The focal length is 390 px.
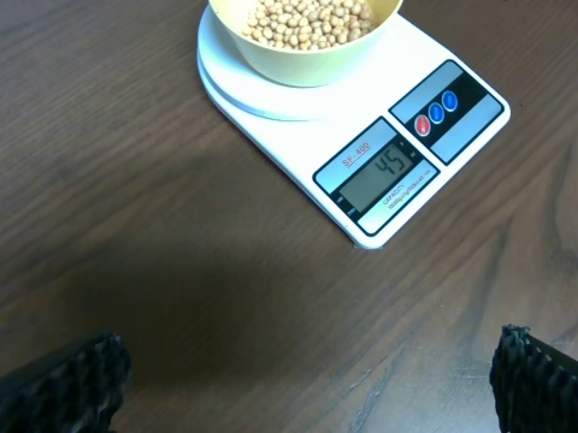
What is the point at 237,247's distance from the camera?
0.26m

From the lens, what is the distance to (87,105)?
307 mm

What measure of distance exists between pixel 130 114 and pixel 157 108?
2.0cm

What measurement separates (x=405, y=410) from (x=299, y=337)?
0.235ft

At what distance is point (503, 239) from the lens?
0.804 ft

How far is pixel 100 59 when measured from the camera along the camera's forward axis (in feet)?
1.06

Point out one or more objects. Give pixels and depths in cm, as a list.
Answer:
- grey display (381, 172): 24.9 cm

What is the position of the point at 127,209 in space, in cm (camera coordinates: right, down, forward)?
(-10.9, -0.4, 27.1)

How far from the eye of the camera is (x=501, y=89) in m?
0.29

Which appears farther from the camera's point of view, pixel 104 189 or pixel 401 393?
pixel 104 189

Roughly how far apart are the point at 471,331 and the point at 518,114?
0.17 meters

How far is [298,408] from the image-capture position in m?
0.22

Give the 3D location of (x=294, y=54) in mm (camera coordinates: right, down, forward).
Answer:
(3, -86, 207)

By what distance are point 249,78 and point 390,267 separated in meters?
0.15

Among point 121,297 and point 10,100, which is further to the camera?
point 10,100

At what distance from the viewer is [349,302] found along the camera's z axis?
0.24 meters

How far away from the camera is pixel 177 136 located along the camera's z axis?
290mm
